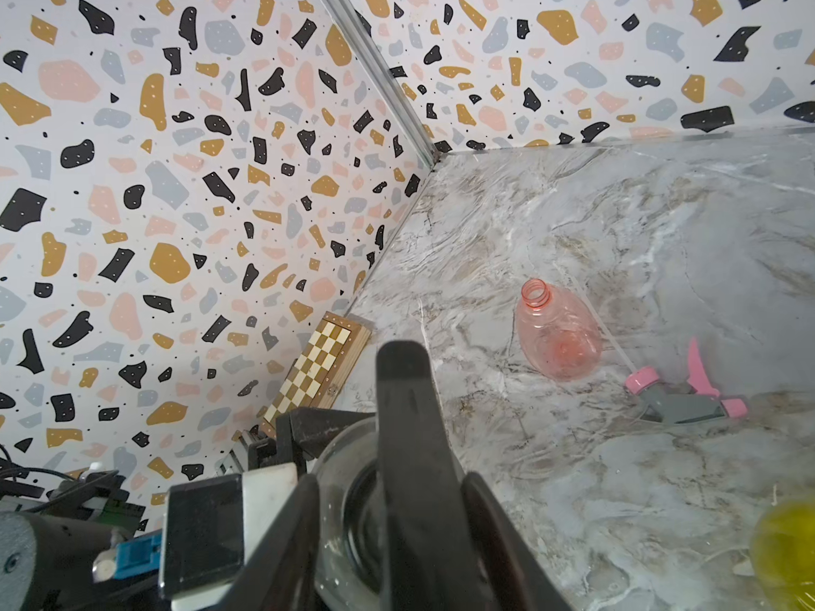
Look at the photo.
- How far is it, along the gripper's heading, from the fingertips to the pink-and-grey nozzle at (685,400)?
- About 20.6 cm.
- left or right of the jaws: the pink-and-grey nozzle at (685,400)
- Right.
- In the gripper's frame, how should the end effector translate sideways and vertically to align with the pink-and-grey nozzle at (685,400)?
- Right 28.3 cm, down 15.9 cm.
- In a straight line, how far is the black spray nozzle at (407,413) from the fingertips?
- About 2.4 cm.
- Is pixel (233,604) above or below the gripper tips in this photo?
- Below.
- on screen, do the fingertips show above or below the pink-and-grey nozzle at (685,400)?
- Below.
